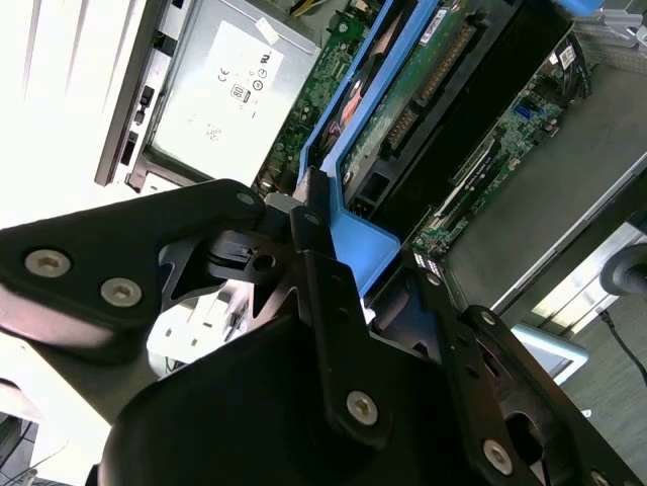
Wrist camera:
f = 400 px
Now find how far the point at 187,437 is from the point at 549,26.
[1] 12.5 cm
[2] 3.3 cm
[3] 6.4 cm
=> [1]
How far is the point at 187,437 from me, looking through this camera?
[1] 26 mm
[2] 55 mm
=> [2]
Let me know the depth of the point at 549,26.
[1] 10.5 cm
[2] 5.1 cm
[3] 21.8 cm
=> [1]
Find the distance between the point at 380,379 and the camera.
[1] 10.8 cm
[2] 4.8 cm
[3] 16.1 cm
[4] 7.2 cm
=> [4]
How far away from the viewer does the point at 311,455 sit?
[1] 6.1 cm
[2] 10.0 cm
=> [1]
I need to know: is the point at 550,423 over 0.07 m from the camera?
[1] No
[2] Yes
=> [2]
